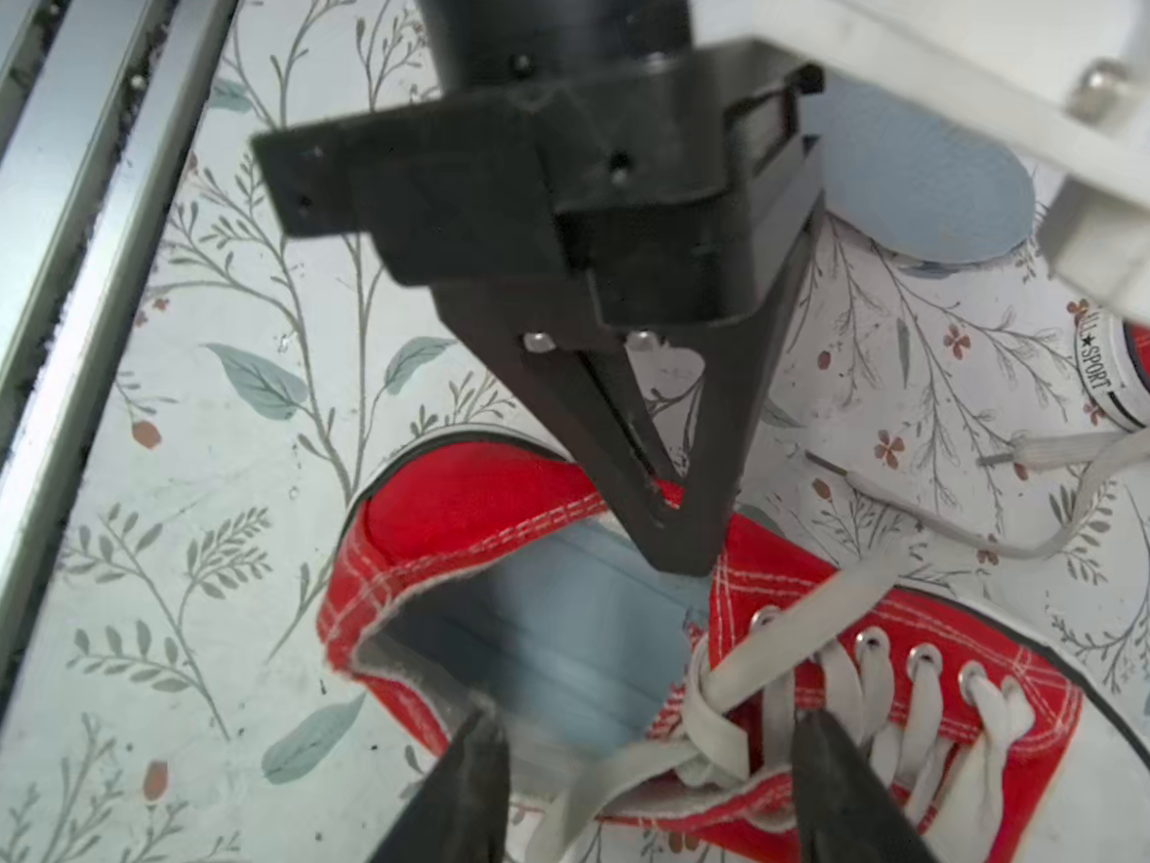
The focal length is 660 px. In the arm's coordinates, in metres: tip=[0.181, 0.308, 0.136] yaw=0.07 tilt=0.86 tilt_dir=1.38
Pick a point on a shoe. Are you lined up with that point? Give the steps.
Shoe: at (701, 656)
Going straight down, the gripper lands at: (541, 693)
Gap right in the image: about 0.026 m
Gap up in the image: about 0.011 m
Image right, in the arm's axes = (cos(yaw), sin(yaw)) = (cos(0.07), sin(0.07)) = (0.998, 0.070)
Image up, in the arm's axes = (-sin(yaw), cos(yaw)) = (-0.070, 0.998)
Move = gap right * image right + gap up * image up = 0.026 * (0.998, 0.070) + 0.011 * (-0.070, 0.998) = (0.025, 0.013) m
Goal = tip + move = (0.181, 0.308) + (0.025, 0.013) = (0.206, 0.321) m
Distance to move = sqrt(0.025^2 + 0.013^2) = 0.028 m
Lined up (within 0.02 m)? 0.028 >= 0.02, so no
